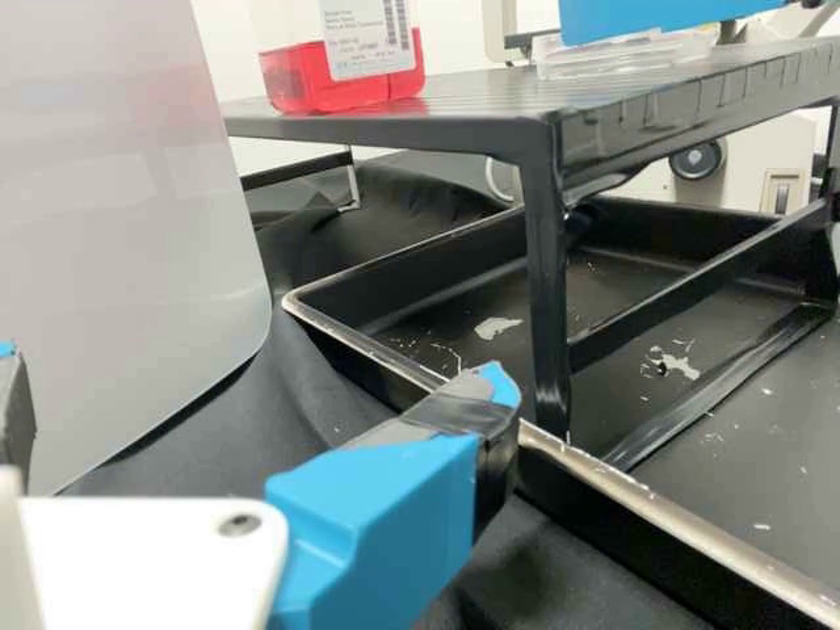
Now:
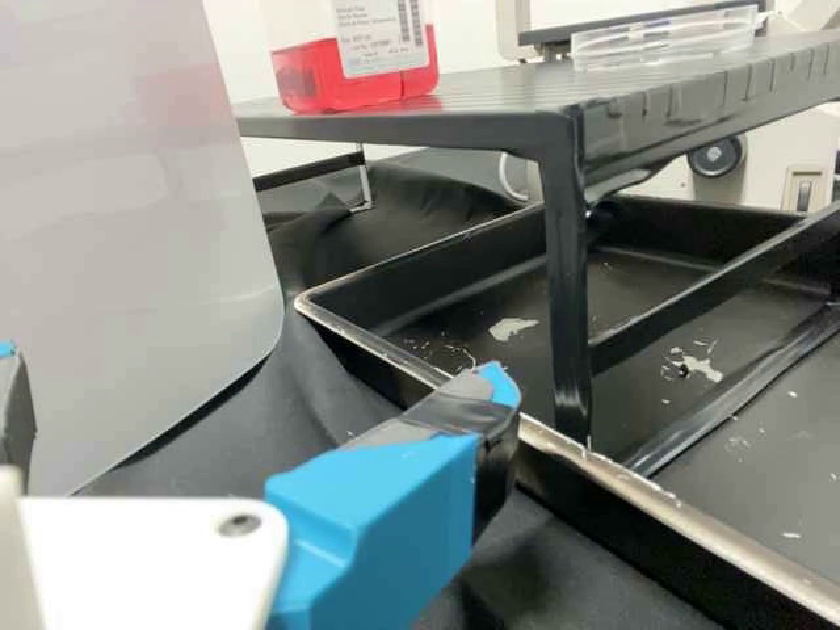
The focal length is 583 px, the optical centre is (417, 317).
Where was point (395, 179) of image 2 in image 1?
[383, 179]
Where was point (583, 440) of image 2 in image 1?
[562, 435]
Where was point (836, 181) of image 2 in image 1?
[813, 184]
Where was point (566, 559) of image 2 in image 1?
[546, 551]
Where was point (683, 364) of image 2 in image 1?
[661, 362]
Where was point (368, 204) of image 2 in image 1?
[355, 203]
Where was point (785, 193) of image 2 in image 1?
[764, 196]
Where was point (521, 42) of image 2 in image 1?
[508, 45]
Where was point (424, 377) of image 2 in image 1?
[411, 376]
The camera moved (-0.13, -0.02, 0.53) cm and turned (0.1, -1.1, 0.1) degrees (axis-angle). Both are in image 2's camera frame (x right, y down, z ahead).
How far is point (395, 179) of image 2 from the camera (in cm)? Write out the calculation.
Match in image 1: (383, 179)
Lens distortion: small
With the camera's turn undone = (383, 179) rotated by (-0.1, 1.1, -0.1) degrees = (394, 180)
Shift in x = 394 − 395 = -1 px, too small to triangulate
Depth ≈ 74.6 cm
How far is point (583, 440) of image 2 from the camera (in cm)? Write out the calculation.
Match in image 1: (562, 435)
Lens distortion: small
With the camera's turn undone = (562, 435) rotated by (-0.1, 1.1, -0.1) degrees = (574, 436)
Shift in x = 574 − 583 = -9 px, too small to triangulate
Depth ≈ 20.7 cm
